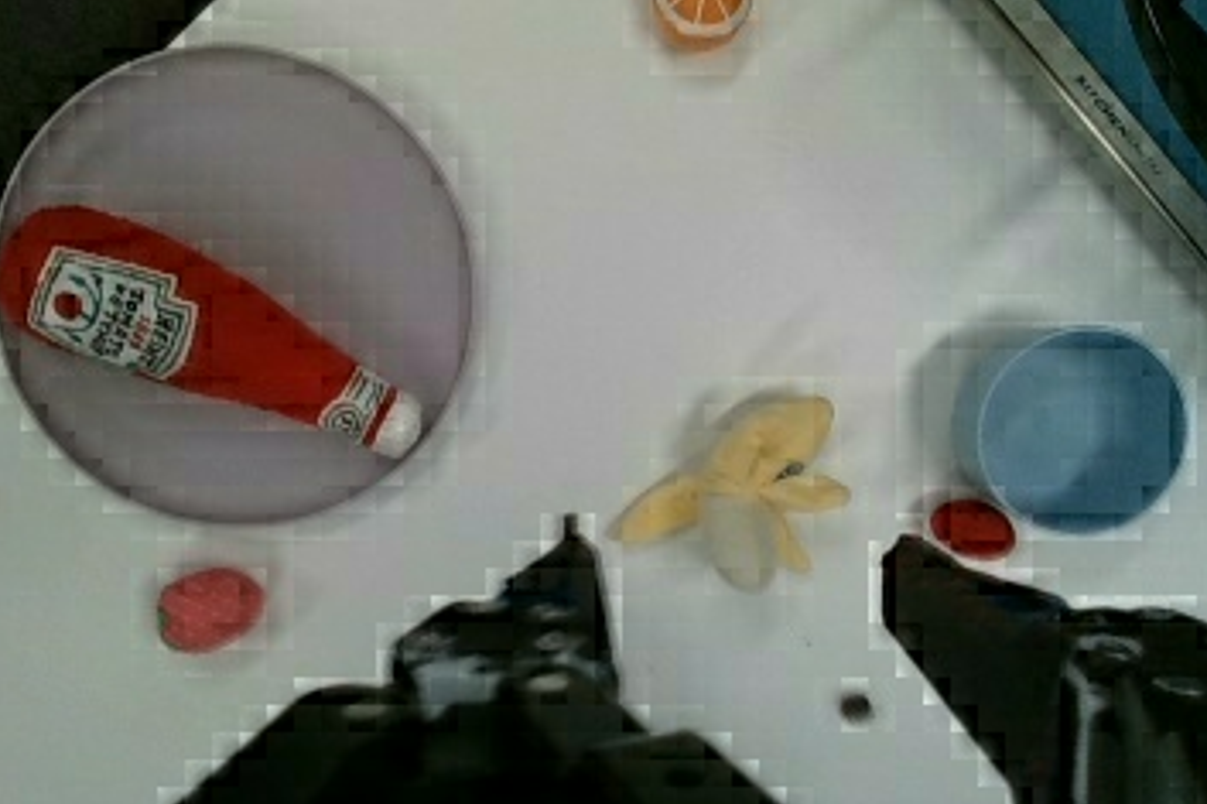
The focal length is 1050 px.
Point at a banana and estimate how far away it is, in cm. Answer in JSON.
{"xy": [743, 490], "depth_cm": 55.7}
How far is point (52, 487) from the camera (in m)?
0.566
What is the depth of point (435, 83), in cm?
57.2
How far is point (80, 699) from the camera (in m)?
0.569
